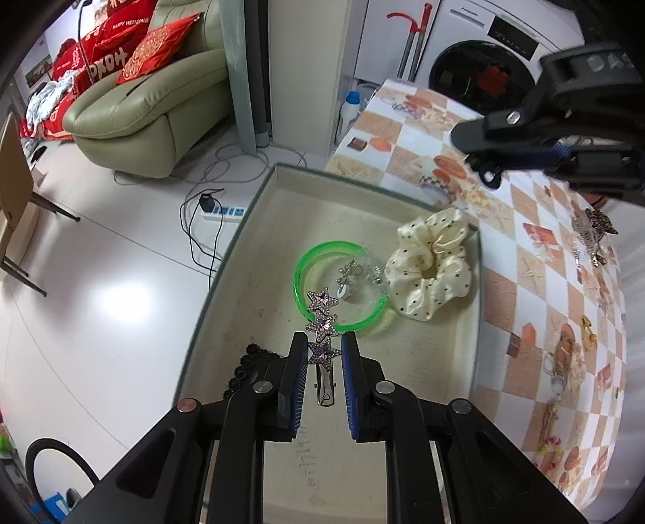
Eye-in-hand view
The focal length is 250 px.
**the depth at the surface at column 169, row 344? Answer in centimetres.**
68.1 centimetres.

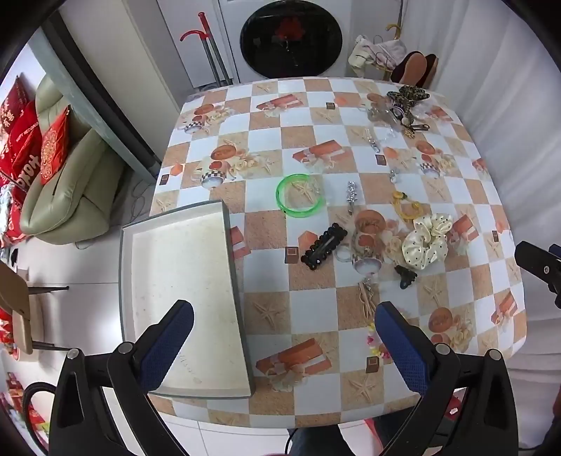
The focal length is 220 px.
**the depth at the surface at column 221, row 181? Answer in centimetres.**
36.9 centimetres.

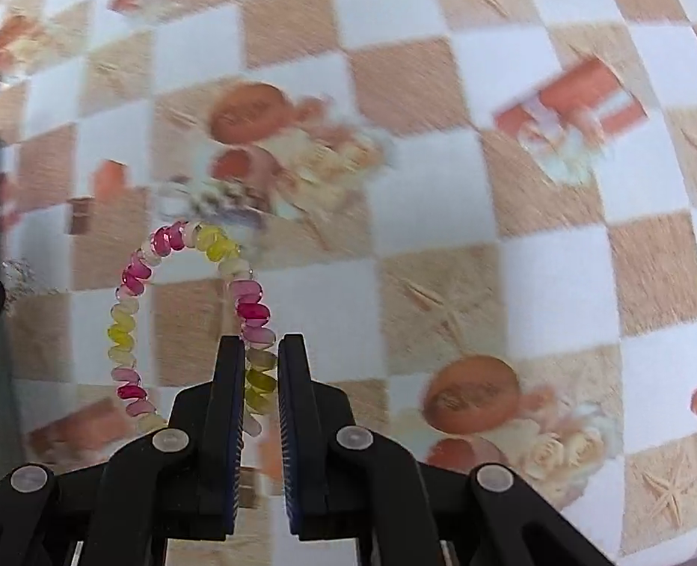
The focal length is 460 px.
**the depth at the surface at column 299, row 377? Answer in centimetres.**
9.8 centimetres.

